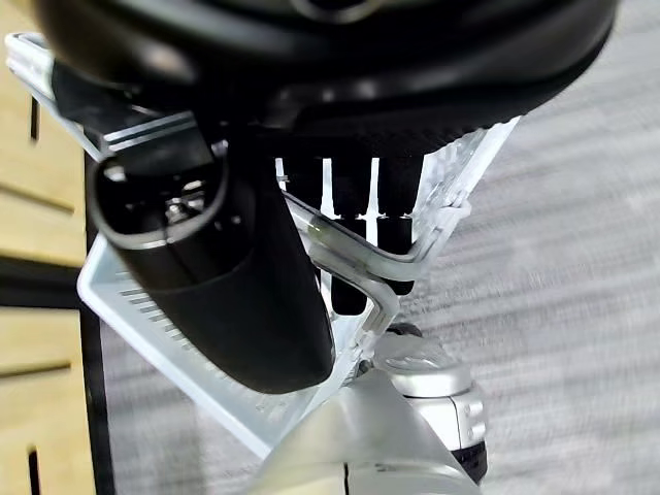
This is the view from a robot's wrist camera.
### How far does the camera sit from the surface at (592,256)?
554 mm

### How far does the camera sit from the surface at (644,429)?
496 mm

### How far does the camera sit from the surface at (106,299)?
335 mm

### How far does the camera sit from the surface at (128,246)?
49 mm

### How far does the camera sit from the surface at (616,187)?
564 mm

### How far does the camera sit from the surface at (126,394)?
684 mm

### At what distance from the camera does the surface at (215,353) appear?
68 mm

